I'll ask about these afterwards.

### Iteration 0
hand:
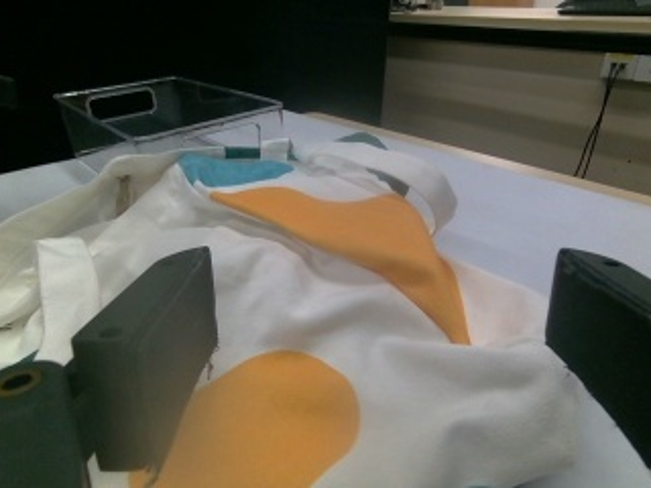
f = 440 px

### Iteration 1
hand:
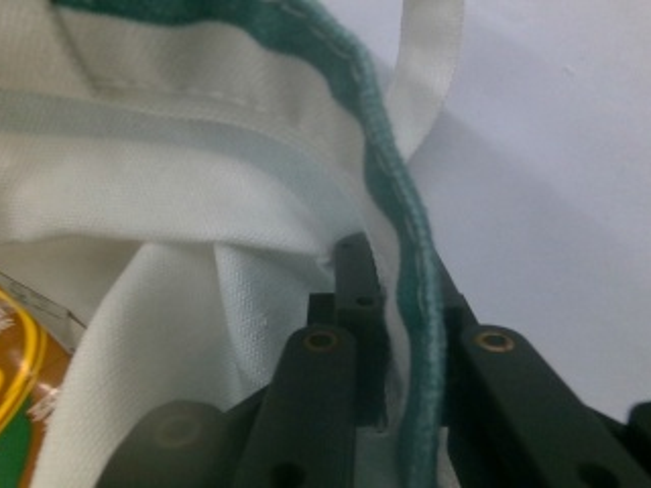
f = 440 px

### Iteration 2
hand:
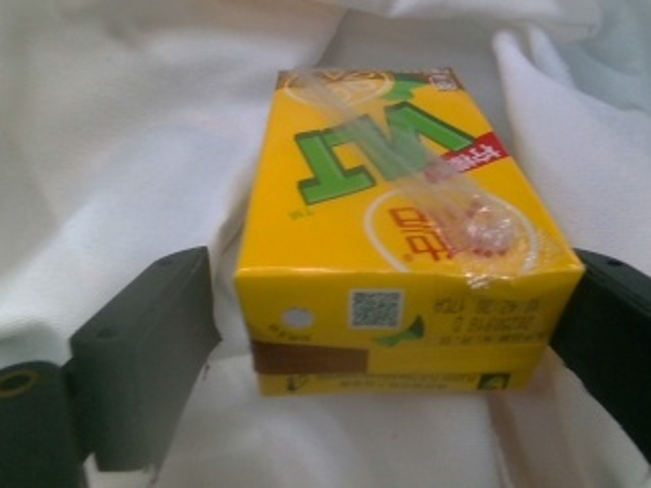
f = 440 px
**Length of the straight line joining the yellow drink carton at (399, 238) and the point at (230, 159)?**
112 mm

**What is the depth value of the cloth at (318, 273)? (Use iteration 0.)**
249 mm

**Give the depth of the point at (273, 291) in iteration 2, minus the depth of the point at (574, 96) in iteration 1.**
-76 mm

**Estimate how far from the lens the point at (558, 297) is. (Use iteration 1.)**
120 mm

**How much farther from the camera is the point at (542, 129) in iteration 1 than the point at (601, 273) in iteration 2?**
70 mm

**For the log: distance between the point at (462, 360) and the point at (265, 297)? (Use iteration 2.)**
38 mm

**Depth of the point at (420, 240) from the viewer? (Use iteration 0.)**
249 mm

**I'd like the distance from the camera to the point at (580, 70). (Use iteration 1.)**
151 mm

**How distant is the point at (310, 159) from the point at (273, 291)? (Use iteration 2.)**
33 mm

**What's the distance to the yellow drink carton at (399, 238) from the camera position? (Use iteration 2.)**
75 mm

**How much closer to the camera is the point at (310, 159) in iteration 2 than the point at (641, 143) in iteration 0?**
1159 mm

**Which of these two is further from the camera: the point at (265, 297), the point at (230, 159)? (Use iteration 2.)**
The point at (230, 159)

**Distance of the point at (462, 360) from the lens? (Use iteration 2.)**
81 mm

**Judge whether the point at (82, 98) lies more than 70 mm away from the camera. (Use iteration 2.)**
Yes

